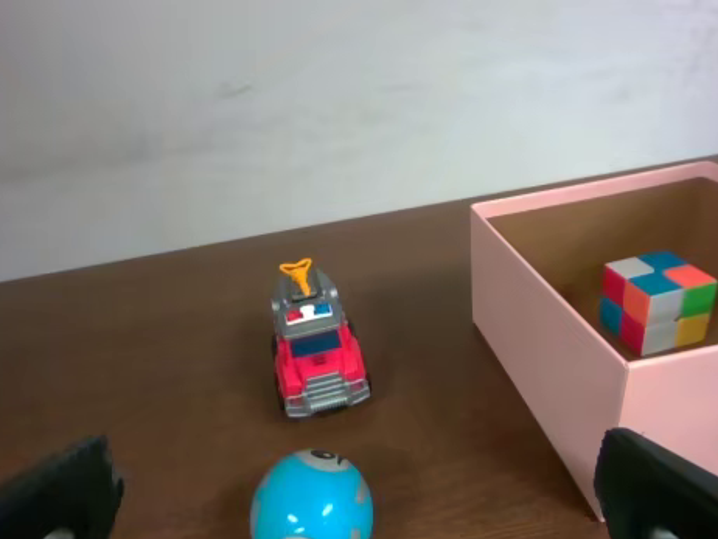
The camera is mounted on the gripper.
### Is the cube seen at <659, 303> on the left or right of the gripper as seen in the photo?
I'm going with right.

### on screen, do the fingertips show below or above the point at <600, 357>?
In the camera image, the fingertips are below the point at <600, 357>.

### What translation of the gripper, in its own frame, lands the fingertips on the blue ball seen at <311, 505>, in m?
You'd move 0.022 m to the left, 0.118 m down and 0.088 m forward.

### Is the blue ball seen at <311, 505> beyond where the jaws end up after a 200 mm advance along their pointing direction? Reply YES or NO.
NO

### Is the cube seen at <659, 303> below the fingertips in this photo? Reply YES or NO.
NO.

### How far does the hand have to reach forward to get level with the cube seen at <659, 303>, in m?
Estimated 0.219 m.

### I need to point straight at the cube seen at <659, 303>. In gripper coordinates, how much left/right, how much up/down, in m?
The in-plane displacement from the gripper axis to the cube seen at <659, 303> amounts to 0.196 m to the right and 0.086 m down.

